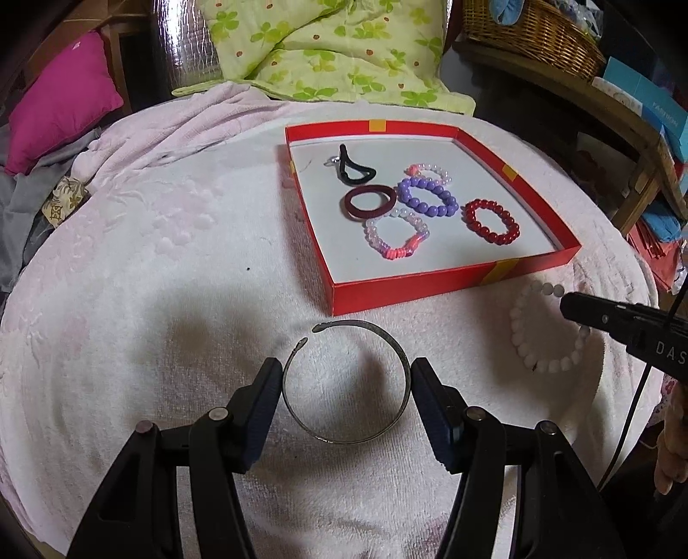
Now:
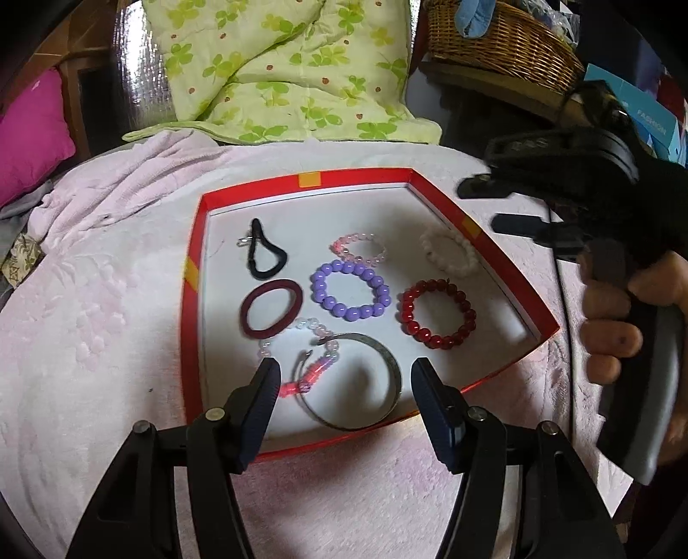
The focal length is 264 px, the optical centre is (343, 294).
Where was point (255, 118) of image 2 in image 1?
[305, 81]
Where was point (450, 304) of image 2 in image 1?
[498, 218]
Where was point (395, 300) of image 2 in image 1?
[460, 209]
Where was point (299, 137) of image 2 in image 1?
[350, 98]
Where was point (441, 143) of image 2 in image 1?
[474, 115]
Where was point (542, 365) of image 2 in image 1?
[570, 276]
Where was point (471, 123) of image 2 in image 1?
[501, 102]
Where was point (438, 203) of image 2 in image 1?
[481, 154]
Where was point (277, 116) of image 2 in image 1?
[326, 80]
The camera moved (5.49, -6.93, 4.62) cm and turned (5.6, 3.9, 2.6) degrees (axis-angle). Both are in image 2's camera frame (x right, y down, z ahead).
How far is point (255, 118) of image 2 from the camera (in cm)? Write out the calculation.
Same point in image 1: (305, 81)
Lens distortion: too large to triangulate
Depth ≈ 51.6 cm
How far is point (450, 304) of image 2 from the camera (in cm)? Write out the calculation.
Same point in image 1: (498, 218)
Lens distortion: too large to triangulate
Depth ≈ 19.9 cm
